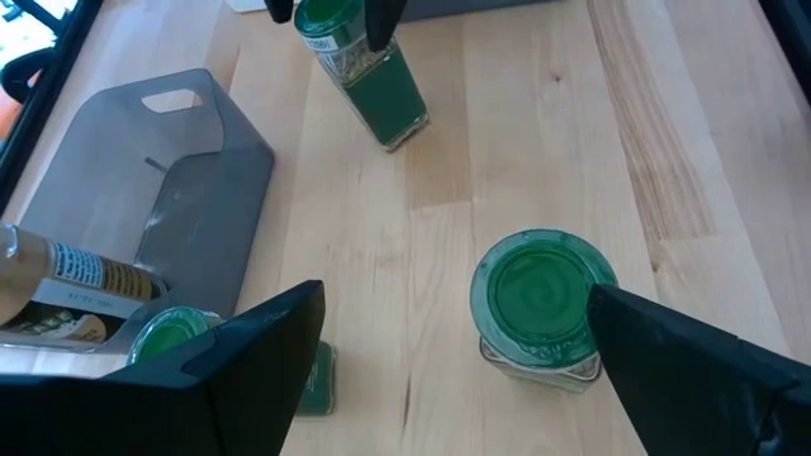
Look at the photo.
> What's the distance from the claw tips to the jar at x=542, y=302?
3.3 centimeters
